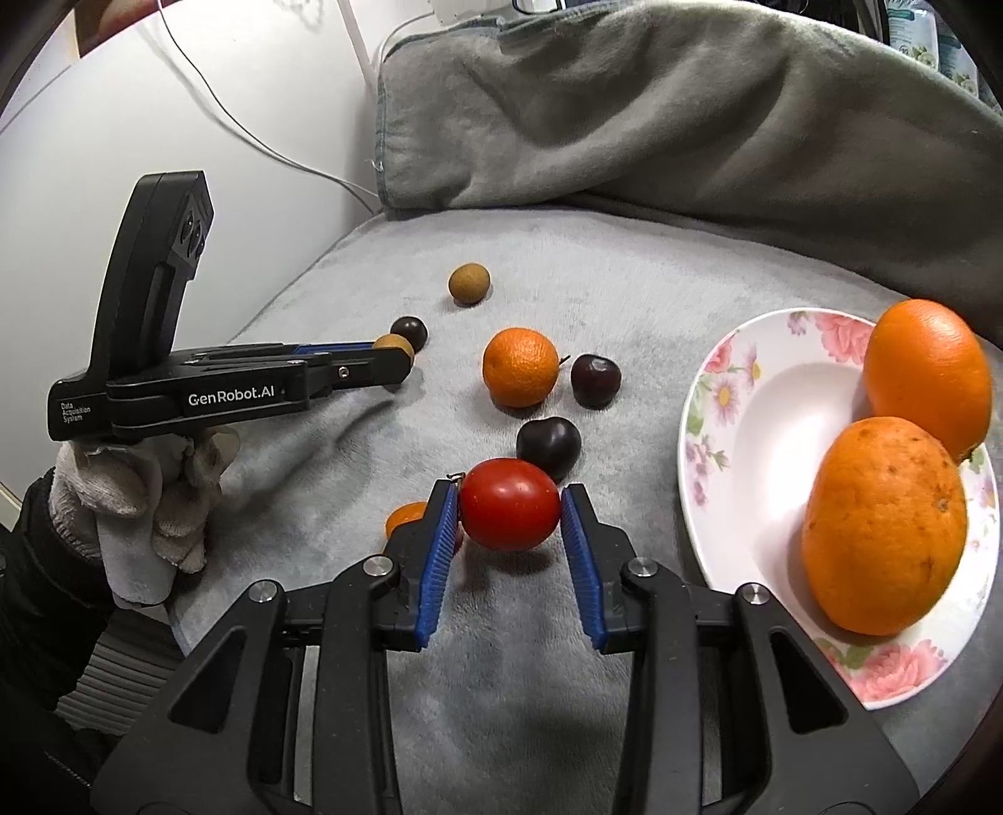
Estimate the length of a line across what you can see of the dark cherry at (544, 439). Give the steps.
Real size ≈ 2.6 cm
Edge pixels: (522, 425), (576, 461)
Size in the image = √((576 − 522)² + (461 − 425)²) = 65 px
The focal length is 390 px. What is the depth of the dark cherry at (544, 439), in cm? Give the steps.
Depth = focal length × real size / size in the image = 390 × 2.6 / 65 = 15.6 cm
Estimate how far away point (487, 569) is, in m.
0.135
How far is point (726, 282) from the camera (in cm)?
21.4
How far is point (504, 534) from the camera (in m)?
0.113
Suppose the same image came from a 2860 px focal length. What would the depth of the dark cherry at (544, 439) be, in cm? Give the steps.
Depth = focal length × real size / size in the image = 2860 × 2.6 / 65 = 114.4 cm
